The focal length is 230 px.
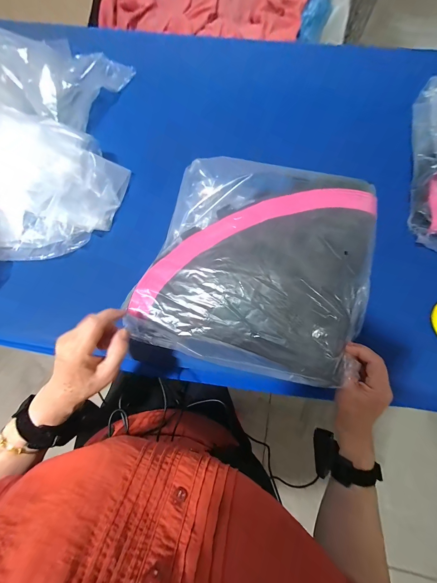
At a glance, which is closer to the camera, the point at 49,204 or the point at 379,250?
the point at 49,204

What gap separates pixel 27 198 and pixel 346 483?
2.689 ft

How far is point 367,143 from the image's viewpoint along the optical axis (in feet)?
1.929

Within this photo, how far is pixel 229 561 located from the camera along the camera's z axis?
0.191 meters

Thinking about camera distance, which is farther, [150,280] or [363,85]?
[363,85]

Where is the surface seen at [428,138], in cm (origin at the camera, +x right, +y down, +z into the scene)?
(45.6, -33.0, 50.8)

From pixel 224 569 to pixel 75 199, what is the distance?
61.7cm

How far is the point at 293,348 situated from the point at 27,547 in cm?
33.0

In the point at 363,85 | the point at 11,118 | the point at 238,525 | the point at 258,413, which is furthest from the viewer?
the point at 258,413

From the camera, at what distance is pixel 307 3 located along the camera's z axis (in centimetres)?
112.8

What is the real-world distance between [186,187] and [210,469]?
1.503ft

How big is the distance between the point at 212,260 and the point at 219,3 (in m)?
1.628

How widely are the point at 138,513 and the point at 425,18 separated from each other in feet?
8.023

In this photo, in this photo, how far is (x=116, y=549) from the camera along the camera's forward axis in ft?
0.606

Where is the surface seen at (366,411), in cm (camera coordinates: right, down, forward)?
(22.9, 18.6, 36.4)

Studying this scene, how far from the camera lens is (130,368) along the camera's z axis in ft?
1.589

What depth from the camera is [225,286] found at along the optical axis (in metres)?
0.363

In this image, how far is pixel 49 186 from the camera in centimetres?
49.9

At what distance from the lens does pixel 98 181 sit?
0.534 m

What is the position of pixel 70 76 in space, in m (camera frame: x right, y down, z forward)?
(-0.407, -0.592, 0.645)

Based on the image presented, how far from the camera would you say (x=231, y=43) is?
727 millimetres

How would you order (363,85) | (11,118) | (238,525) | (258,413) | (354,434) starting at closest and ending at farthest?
(238,525)
(354,434)
(11,118)
(363,85)
(258,413)

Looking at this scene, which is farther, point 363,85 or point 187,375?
point 363,85
